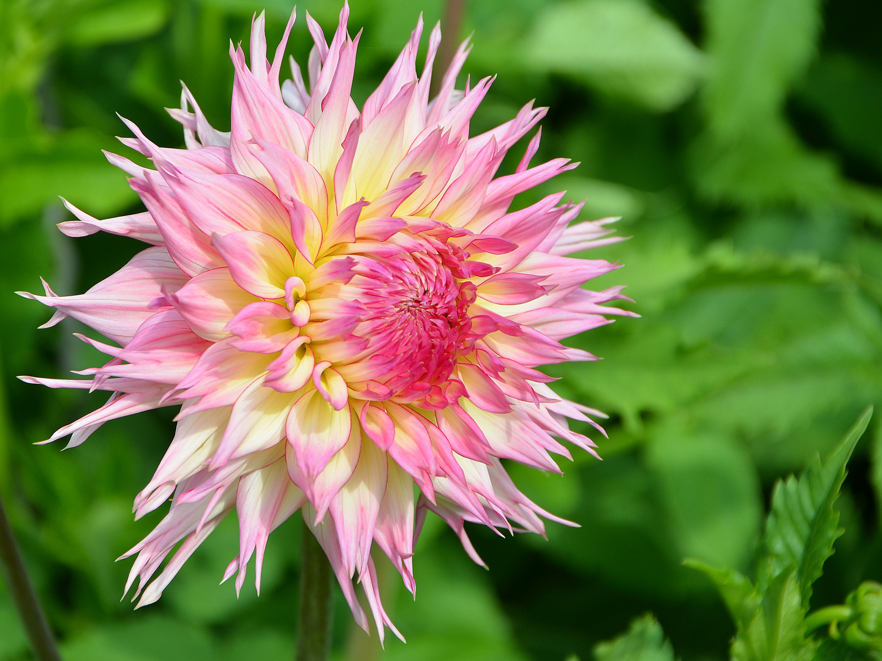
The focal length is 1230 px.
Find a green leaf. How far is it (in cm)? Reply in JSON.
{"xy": [810, 514], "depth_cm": 33.8}
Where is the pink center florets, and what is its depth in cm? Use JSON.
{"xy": [416, 322], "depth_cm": 32.4}
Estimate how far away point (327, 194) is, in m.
0.326
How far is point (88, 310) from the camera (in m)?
0.301
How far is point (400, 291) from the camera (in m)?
0.325
